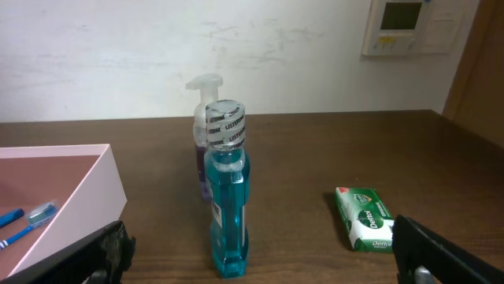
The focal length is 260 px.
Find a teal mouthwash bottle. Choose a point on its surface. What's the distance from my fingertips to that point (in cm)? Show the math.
Where the fingertips would meet: pixel (249, 235), depth ≈ 9.5 cm
Teal mouthwash bottle: pixel (226, 157), depth ≈ 20.4 cm
Forward = object depth − fingertip depth = 20.4 − 9.5 = 10.9 cm
Right of the fingertips ≈ -1.8 cm
Down from the fingertips ≈ -2.2 cm
Total distance = √(forward² + right² + down²) = √(10.9² + (-1.8)² + (-2.2)²) = 11.3 cm
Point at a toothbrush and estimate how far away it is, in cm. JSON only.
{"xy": [39, 217], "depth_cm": 31.4}
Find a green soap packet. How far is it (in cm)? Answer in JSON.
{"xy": [368, 220], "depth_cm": 28.9}
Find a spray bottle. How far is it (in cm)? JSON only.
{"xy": [207, 82], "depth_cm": 56.9}
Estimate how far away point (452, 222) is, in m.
0.33
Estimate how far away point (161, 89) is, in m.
0.59
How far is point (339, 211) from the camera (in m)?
0.35
